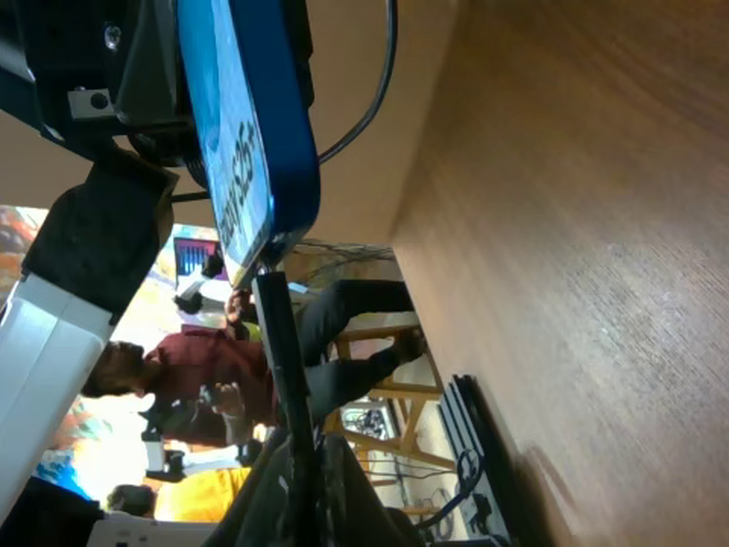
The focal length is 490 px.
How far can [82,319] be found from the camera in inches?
10.06

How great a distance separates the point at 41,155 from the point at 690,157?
2.401 feet

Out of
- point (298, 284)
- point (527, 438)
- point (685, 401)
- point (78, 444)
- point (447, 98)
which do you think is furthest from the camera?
point (78, 444)

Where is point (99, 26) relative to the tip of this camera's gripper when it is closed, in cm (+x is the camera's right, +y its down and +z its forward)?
(-7.4, -11.3, 5.3)

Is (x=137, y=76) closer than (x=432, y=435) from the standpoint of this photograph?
Yes

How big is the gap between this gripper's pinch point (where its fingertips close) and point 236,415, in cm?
159.4

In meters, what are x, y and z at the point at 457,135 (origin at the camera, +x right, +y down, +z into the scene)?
(0.114, -0.171, 0.626)

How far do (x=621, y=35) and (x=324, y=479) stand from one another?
416 mm

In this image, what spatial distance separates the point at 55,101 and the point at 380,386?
177.0cm

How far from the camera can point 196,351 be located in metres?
1.694

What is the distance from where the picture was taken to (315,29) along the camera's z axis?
63.4 cm

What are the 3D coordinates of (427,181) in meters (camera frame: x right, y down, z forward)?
(0.087, -0.129, 0.707)

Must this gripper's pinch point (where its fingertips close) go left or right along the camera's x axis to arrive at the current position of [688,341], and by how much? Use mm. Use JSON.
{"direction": "right", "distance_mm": 203}

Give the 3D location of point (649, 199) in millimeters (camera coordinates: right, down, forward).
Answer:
(189, -49, 348)

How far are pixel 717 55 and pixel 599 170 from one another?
103mm

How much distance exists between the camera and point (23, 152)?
63.7 centimetres

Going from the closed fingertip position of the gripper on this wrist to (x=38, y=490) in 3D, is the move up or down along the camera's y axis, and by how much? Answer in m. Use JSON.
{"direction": "down", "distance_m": 0.125}

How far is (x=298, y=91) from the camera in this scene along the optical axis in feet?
0.225

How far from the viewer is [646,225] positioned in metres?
0.350

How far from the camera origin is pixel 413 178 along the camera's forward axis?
0.760 metres

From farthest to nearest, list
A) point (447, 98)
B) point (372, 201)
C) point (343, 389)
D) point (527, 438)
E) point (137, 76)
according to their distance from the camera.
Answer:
point (343, 389)
point (372, 201)
point (447, 98)
point (527, 438)
point (137, 76)

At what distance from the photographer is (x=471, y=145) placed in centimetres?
59.0

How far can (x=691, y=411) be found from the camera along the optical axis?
310 millimetres

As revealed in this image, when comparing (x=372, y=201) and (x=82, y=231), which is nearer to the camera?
(x=82, y=231)

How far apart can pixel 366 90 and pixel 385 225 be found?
23.2 centimetres

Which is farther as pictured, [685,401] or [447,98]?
[447,98]

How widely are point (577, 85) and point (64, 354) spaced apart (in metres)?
0.427
